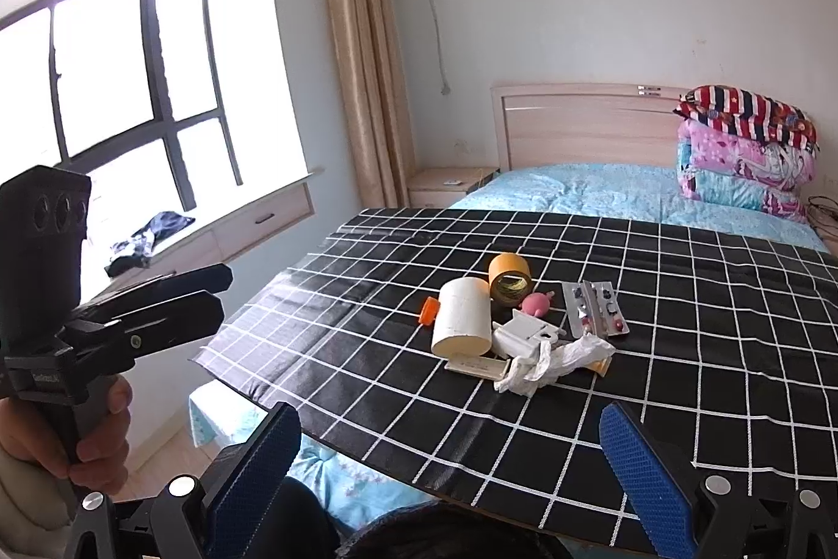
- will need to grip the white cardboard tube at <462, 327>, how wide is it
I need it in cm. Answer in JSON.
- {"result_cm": 5.3}
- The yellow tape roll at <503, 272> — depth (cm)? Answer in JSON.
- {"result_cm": 38.8}
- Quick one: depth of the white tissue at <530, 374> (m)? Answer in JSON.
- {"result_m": 0.300}
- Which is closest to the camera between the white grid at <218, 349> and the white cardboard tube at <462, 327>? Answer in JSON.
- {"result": "white cardboard tube"}
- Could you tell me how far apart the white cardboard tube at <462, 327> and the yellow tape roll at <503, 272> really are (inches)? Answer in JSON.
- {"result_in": 3.2}
